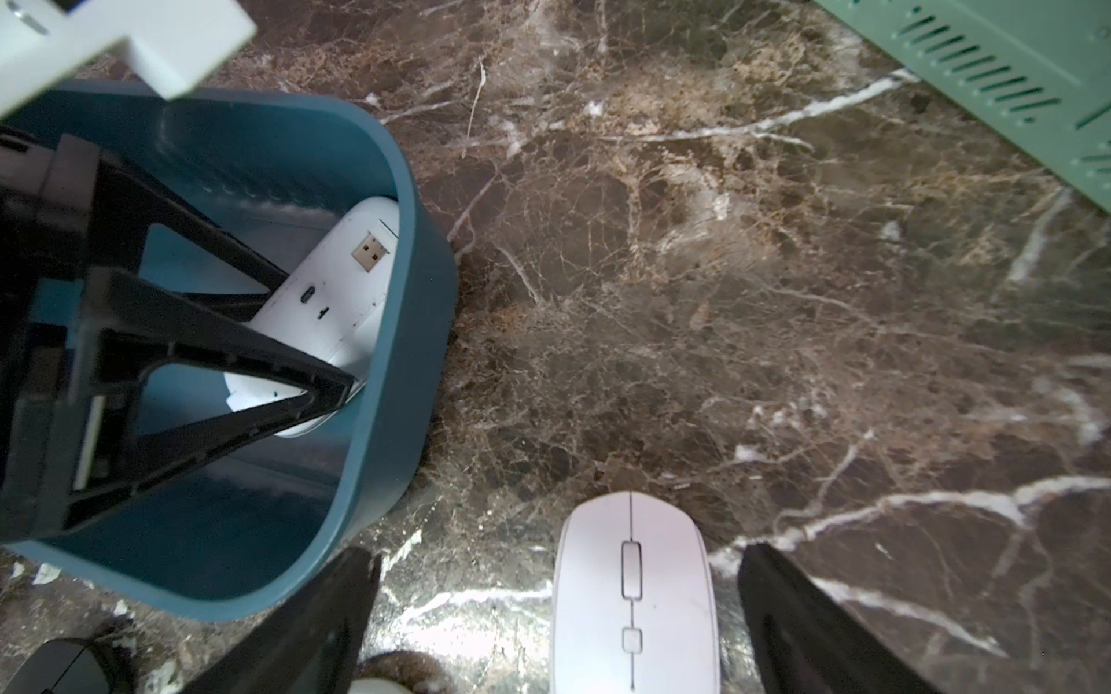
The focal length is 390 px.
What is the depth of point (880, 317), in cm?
15.8
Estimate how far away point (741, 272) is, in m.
0.169
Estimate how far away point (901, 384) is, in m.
0.153
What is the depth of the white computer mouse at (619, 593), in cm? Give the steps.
Real size ~ 5.5 cm
Edges: (554, 593), (713, 593)
Apparent size = 713 - 554 = 159 px
Distance = focal length * real size / apparent size = 390 * 5.5 / 159 = 13.5 cm
